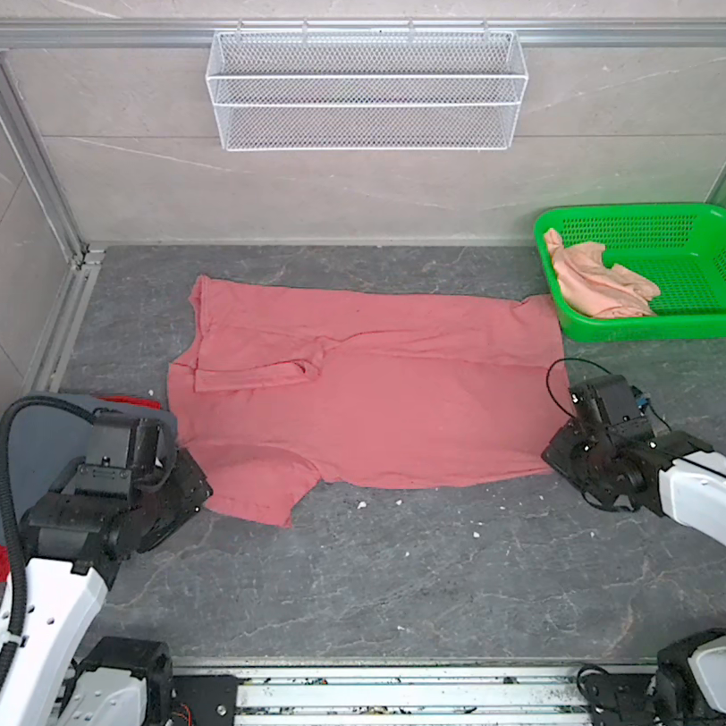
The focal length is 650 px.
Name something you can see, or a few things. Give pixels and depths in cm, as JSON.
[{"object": "green plastic laundry basket", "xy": [614, 274], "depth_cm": 113.3}]
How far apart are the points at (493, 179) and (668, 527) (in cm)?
61.9
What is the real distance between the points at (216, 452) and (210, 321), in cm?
24.2
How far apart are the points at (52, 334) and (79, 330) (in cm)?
8.6
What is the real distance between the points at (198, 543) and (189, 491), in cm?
22.6
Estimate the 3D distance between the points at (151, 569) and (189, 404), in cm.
24.0
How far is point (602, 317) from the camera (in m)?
1.021
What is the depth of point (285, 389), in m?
1.035
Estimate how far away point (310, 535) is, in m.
0.886
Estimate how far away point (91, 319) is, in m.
1.128
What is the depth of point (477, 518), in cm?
90.2
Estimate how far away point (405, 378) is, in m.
1.049
